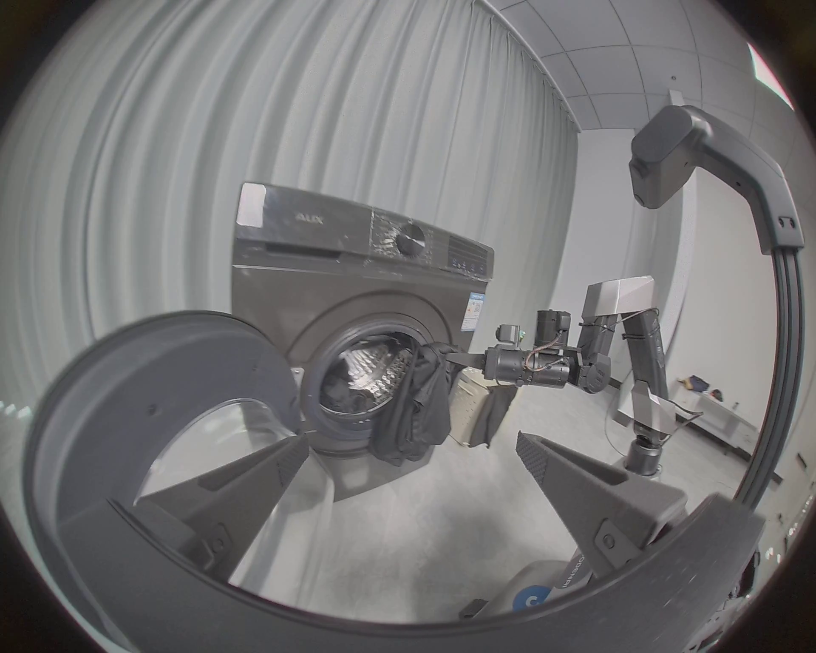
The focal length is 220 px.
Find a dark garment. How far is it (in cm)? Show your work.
Position in the image: (415, 422)
Opposite edges: (395, 391), (449, 420)
Size in pixels = √((449 - 395)² + (420 - 391)²) = 61 px
Real size ≈ 12.2 cm
Distance = focal length · real size / size in pixels = 220 · 12.2 / 61 = 44.0 cm
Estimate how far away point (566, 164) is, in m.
1.67
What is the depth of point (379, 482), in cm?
66.4
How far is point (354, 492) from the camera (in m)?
0.61
